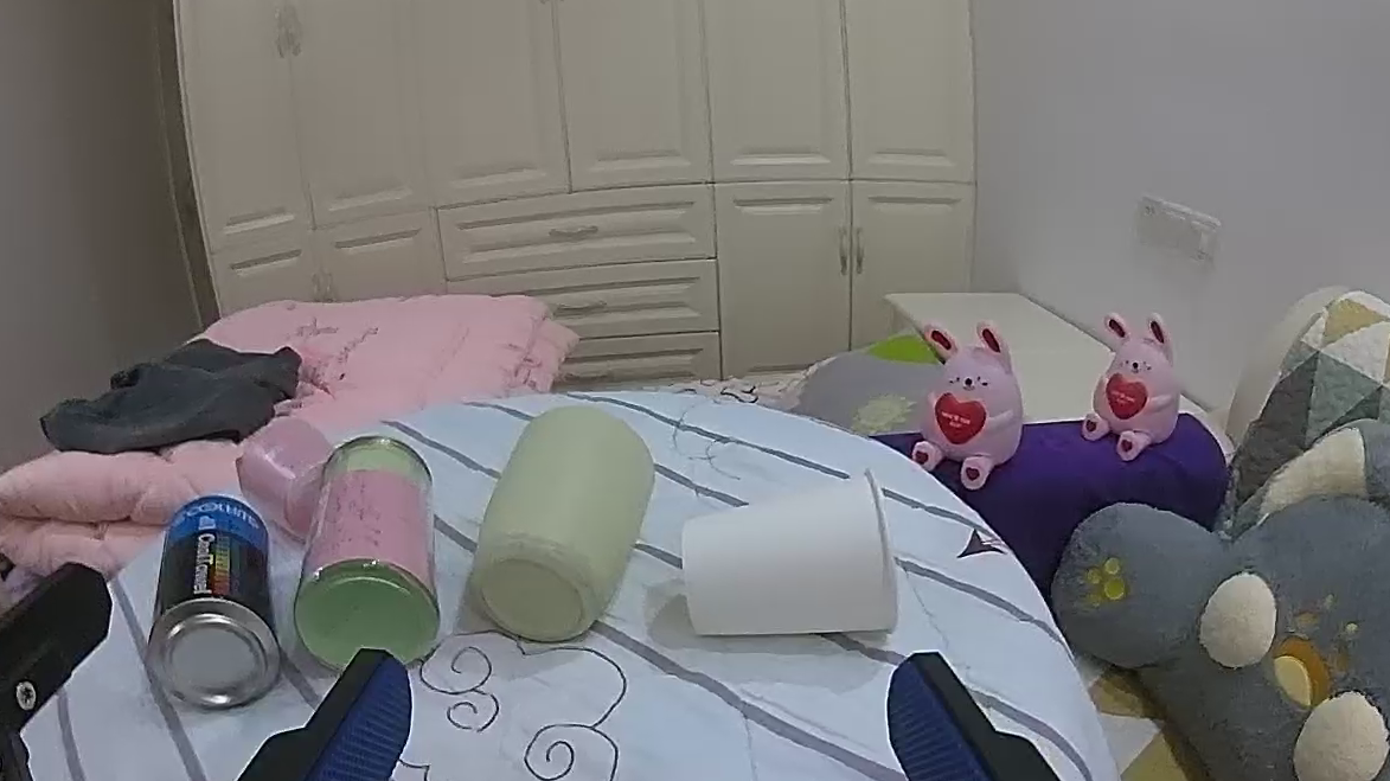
Input: Which appears later when sweeping across the photo from left to right, the cup at (807, 559) or the grey plush at (1142, 619)?
Output: the grey plush
Input: A robot computes the horizontal offset from the grey plush at (1142, 619) to the cup at (807, 559) in image pixels, with x increasing rightward. Is that offset negative or positive?
Output: negative
